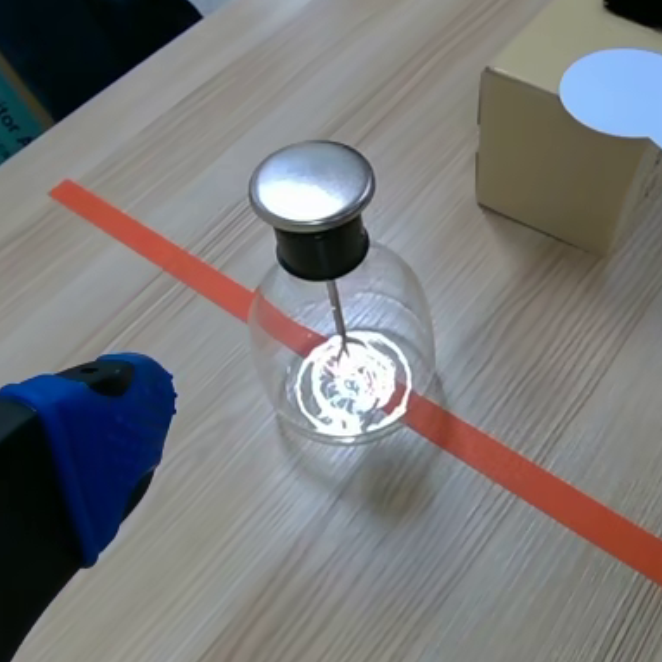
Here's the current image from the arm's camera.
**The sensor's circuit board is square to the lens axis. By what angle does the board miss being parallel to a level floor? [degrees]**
Approx. 36°.

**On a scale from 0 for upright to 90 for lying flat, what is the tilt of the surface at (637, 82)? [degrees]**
Approx. 89°.

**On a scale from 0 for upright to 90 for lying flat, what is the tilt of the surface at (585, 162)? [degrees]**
Approx. 0°.

